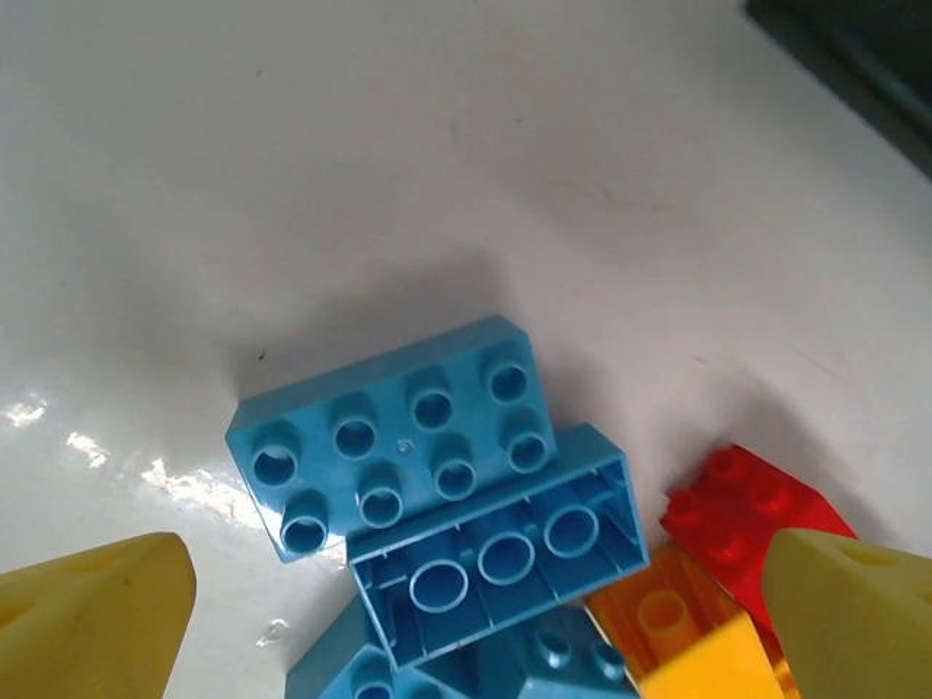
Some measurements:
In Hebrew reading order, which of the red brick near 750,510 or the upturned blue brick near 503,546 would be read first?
the red brick
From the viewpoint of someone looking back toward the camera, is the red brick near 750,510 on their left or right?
left
